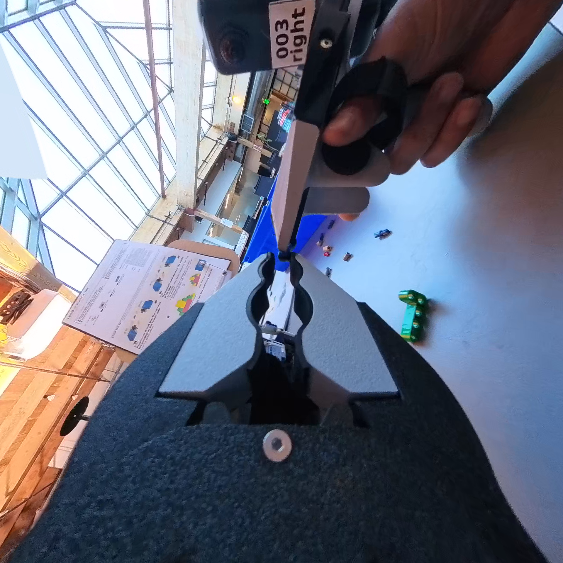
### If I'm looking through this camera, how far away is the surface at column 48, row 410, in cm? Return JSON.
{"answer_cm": 497.2}

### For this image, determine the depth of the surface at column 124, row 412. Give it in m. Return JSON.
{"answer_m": 0.059}

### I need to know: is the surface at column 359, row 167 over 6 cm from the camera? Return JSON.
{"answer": true}

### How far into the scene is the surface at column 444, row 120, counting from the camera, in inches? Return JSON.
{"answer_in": 5.5}

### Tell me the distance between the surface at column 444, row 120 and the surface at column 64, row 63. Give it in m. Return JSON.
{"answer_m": 7.394}

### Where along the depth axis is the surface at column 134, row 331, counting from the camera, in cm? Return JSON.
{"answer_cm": 58.6}

